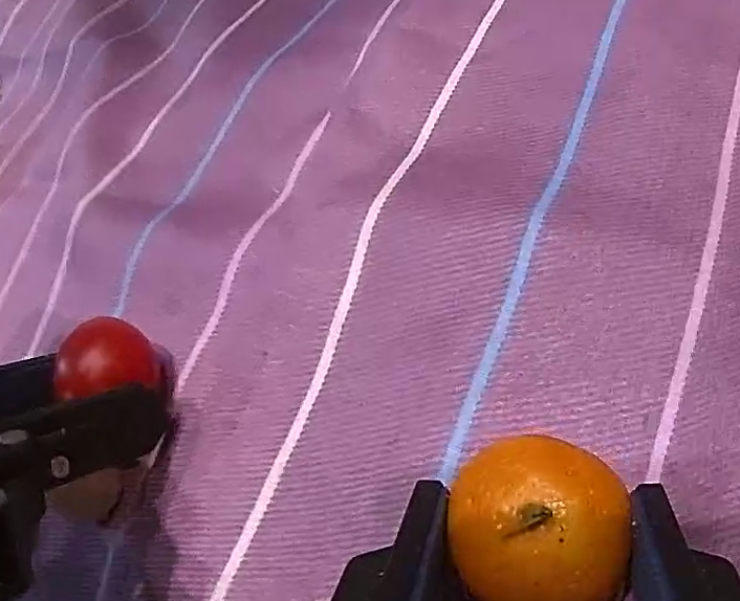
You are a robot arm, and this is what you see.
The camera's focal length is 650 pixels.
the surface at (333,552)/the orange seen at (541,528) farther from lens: the surface at (333,552)
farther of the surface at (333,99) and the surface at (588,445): the surface at (333,99)
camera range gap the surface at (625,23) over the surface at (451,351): 32 mm
